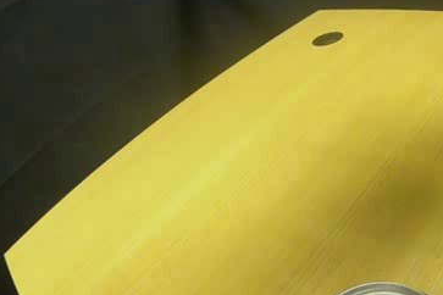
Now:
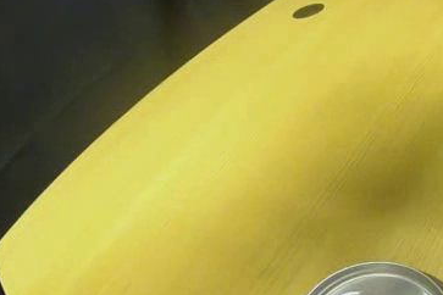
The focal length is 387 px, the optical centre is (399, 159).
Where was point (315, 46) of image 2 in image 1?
[333, 75]
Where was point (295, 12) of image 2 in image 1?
[315, 40]
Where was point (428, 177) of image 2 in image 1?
[439, 206]
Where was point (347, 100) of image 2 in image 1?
[365, 129]
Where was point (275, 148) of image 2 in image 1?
[295, 172]
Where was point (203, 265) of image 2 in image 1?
[223, 278]
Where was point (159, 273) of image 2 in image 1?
[179, 284]
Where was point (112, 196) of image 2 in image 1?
[133, 208]
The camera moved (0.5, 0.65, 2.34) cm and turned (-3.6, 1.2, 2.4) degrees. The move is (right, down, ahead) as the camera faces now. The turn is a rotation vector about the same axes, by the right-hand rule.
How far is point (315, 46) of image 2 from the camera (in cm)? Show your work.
Match in image 1: (333, 75)
Lens distortion: too large to triangulate
Depth ≈ 44.1 cm
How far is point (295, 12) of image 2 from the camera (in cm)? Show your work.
Match in image 1: (315, 40)
Lens distortion: too large to triangulate
Depth ≈ 52.9 cm
